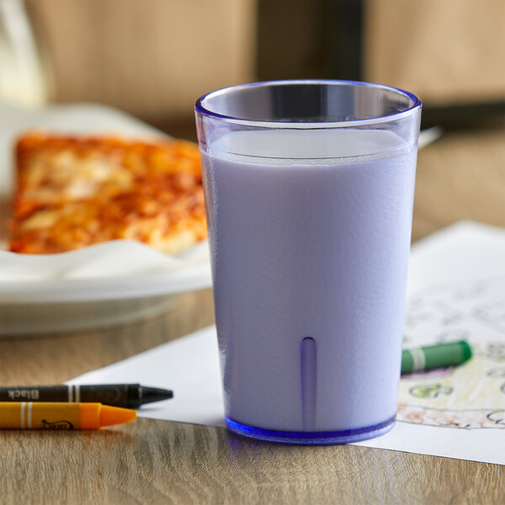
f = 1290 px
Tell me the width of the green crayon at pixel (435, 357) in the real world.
Around 0.008 metres
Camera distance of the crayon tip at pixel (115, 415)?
Around 0.399 metres
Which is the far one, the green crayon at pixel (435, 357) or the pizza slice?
The pizza slice
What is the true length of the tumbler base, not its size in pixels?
Around 0.049 metres
